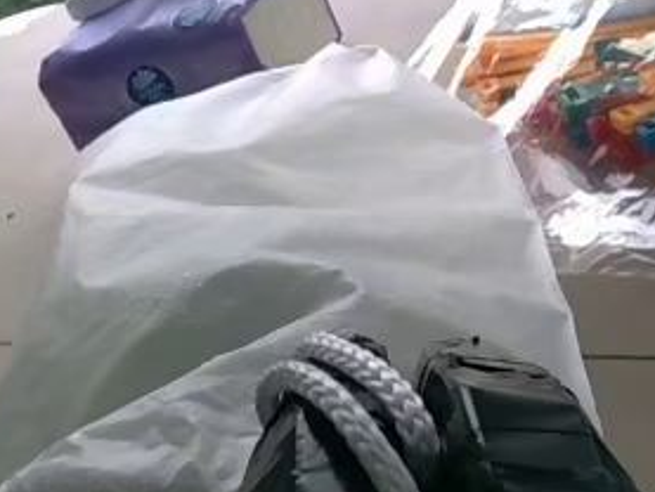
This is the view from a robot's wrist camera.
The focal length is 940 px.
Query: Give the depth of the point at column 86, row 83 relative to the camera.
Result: 17 in
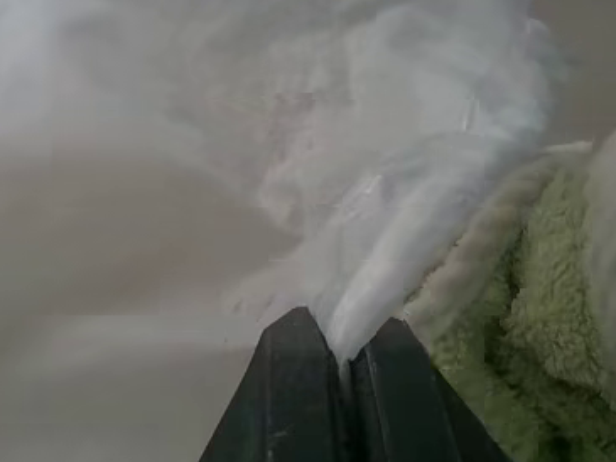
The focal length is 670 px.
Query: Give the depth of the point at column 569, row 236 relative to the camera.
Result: 4 in
